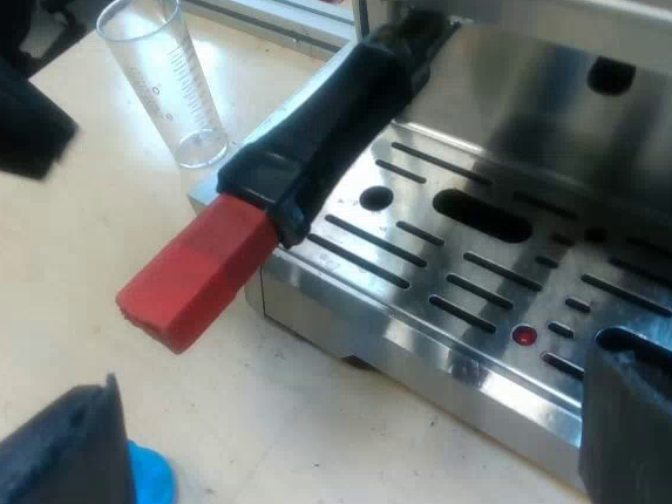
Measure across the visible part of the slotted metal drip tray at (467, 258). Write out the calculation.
Physical size ~ 13.2 cm
Edges: (437, 402), (559, 180)
Size in the image = sqrt((559 - 437)**2 + (402 - 180)**2) = 253 px
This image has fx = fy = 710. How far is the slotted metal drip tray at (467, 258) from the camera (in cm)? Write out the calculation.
Distance = focal length * physical size / size in the image = 710 * 13.2 / 253 = 37.0 cm
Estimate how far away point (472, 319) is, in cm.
33.8
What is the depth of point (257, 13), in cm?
58.5
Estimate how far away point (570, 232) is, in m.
0.354
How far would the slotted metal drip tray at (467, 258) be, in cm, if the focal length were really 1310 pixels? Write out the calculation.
Distance = focal length * physical size / size in the image = 1310 * 13.2 / 253 = 68.3 cm
